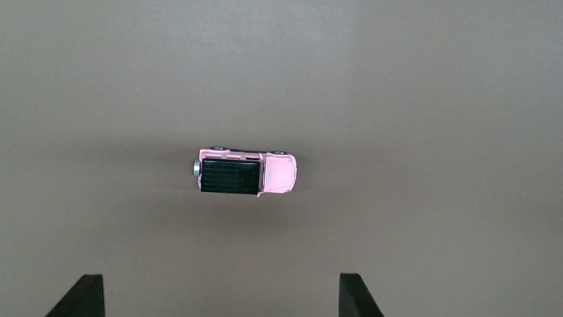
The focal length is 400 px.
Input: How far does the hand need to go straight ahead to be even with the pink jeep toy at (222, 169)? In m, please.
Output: 0.325 m along the approach axis.
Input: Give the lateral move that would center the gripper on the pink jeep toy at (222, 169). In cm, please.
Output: 2.1 cm to the left or so.
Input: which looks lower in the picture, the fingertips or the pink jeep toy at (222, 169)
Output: In the picture, the fingertips appear lower than the pink jeep toy at (222, 169).
